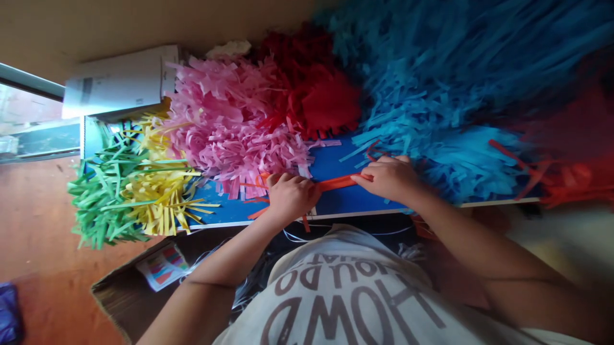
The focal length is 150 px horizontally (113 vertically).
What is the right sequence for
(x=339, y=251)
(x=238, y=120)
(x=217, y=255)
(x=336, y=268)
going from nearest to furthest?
(x=336, y=268), (x=217, y=255), (x=339, y=251), (x=238, y=120)

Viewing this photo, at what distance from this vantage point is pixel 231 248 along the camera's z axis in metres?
0.264

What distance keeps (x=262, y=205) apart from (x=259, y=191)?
1.68 inches

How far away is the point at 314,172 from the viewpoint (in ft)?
1.122

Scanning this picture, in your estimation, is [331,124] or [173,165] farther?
[173,165]

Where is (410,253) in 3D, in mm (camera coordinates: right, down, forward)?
(233, 253, 354)

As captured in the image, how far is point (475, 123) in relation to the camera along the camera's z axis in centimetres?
28.7

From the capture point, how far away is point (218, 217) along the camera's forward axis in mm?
356

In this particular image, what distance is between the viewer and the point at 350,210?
32.2 cm

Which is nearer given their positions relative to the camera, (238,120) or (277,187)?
(277,187)

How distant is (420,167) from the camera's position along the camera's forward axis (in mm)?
303

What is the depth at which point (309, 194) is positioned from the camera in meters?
0.290

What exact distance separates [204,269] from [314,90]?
1.583ft

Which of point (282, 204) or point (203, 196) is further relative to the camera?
point (203, 196)

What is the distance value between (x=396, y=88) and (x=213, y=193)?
479 millimetres

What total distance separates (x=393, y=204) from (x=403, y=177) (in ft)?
0.330

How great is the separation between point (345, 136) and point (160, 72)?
0.479m

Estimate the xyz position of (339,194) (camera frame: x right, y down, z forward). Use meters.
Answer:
(0.061, 0.061, 0.320)

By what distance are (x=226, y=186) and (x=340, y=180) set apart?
0.262 metres

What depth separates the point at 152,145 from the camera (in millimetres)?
338

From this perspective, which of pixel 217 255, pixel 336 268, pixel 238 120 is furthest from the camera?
pixel 238 120

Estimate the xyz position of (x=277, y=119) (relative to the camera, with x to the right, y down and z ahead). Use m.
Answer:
(-0.072, -0.152, 0.327)

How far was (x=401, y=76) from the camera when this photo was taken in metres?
0.251
